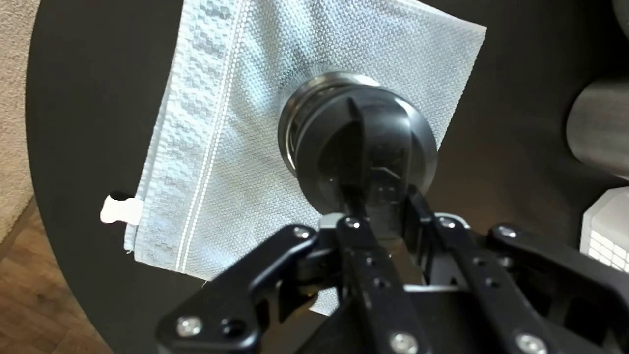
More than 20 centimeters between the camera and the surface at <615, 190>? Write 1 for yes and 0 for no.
1
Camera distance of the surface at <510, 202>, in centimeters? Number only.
48.4
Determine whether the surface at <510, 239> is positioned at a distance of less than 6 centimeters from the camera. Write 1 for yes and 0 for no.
0
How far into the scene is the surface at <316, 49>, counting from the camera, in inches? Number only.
15.9
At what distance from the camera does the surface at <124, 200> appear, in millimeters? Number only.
445
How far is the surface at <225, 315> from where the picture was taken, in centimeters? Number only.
8.6
